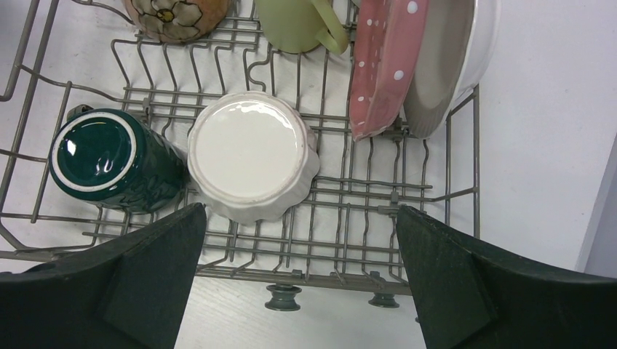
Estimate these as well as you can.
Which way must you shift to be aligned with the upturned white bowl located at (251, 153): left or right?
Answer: left
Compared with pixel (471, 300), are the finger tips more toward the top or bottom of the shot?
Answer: top
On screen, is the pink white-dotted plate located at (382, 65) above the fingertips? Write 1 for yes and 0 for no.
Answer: 1
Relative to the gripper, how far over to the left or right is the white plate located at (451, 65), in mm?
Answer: right by 113
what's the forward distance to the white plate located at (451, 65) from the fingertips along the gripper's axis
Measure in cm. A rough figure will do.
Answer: 13
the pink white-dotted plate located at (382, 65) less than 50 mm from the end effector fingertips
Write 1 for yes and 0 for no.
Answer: 0
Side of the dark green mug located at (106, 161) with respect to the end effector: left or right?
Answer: left
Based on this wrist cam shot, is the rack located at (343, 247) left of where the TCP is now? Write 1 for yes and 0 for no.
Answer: 0
